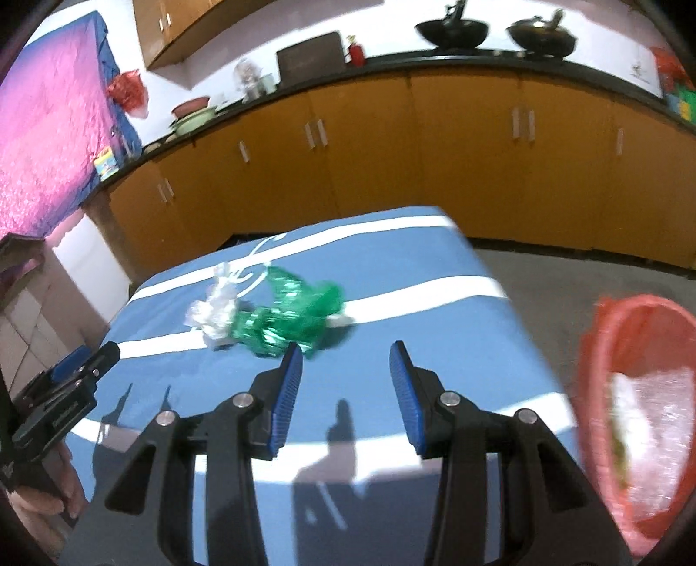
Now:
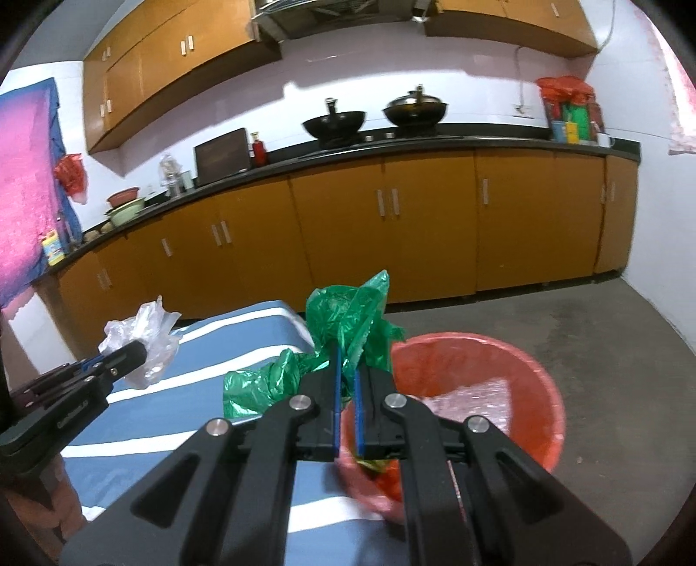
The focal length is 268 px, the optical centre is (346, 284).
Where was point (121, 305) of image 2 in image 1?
[184, 217]
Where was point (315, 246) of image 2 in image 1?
[432, 159]
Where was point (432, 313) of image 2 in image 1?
[546, 261]
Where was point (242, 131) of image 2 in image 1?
[336, 34]
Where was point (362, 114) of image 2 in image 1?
[485, 28]
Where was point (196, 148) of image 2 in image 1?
[278, 53]
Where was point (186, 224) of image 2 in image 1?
[270, 124]
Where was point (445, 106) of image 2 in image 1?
[574, 40]
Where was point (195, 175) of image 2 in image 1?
[277, 80]
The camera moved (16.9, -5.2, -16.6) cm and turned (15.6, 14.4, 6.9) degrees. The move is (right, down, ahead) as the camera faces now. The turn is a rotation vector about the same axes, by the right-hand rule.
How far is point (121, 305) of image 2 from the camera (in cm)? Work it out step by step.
In image 1: (184, 217)
Lens distortion: too large to triangulate
Depth ~ 113.9 cm
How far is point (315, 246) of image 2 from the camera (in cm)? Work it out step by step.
In image 1: (432, 159)
Lens distortion: too large to triangulate
Depth ~ 113.3 cm
